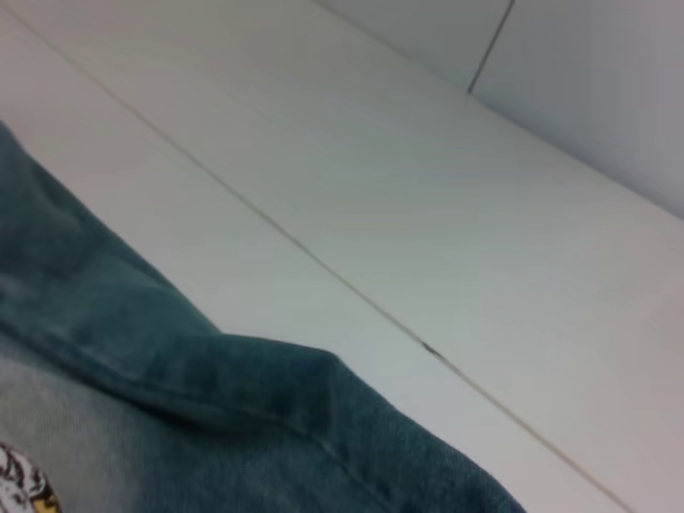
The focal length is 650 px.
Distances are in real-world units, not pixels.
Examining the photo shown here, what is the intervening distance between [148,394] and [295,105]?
17.53 inches

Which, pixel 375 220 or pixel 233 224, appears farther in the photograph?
pixel 375 220

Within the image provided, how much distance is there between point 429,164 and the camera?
66.5cm

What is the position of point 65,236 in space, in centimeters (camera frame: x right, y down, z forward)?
(-14.2, -1.1, 32.7)

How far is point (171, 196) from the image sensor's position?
1.367 ft

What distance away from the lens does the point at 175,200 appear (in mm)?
414

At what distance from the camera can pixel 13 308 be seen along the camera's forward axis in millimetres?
284

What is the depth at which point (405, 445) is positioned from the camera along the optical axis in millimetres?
284

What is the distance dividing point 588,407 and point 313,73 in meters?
0.544

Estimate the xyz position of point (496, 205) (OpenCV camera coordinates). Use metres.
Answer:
(0.142, -0.050, 0.626)

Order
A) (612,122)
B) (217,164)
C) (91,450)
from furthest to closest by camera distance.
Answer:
(612,122)
(217,164)
(91,450)

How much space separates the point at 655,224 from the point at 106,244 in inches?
24.80

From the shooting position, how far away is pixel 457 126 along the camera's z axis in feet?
2.709

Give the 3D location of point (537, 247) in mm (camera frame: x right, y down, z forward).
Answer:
(166, -9, 572)

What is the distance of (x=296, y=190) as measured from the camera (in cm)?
49.3

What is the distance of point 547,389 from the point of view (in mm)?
386

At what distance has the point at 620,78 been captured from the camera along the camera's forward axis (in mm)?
697

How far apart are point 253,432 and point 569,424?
18.5 centimetres

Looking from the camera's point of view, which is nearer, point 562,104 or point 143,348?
point 143,348

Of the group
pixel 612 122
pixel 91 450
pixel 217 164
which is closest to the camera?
pixel 91 450

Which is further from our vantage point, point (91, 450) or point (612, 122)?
point (612, 122)

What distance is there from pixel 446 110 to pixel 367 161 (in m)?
0.304

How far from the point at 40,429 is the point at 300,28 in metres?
0.833
